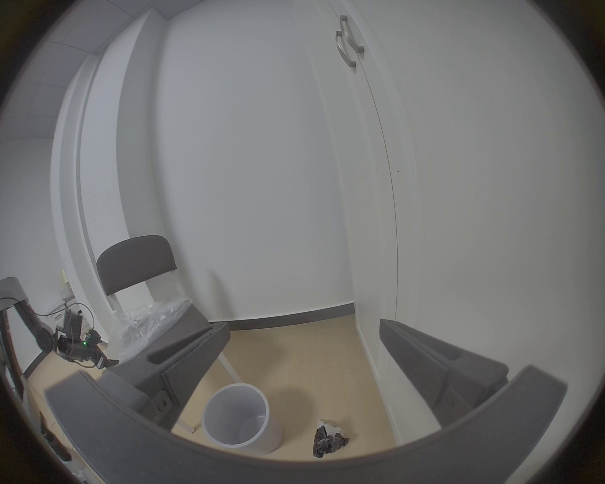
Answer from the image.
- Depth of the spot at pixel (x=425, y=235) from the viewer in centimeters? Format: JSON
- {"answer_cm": 18.5}
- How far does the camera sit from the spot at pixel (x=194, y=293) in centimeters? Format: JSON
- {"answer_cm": 97.1}
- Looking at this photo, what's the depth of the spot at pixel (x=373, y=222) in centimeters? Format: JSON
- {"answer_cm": 35.2}
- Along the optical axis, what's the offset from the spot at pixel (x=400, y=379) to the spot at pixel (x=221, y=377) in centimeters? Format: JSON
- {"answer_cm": 39.0}
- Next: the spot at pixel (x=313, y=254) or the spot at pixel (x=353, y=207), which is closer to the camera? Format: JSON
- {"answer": "spot at pixel (x=353, y=207)"}
